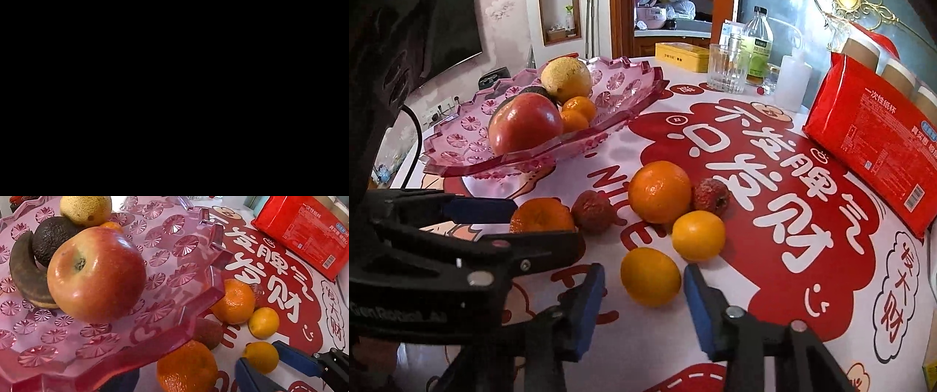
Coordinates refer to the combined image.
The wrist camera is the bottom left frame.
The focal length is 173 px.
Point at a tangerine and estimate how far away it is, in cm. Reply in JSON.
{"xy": [186, 370], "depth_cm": 10.7}
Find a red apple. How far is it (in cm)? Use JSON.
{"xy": [96, 274], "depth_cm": 8.4}
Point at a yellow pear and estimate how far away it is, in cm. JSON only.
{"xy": [85, 203], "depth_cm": 12.4}
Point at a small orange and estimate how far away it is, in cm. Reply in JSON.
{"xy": [260, 357], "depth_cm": 14.2}
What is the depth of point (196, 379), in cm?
10.8
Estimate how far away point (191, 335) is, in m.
0.08
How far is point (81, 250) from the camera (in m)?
0.09
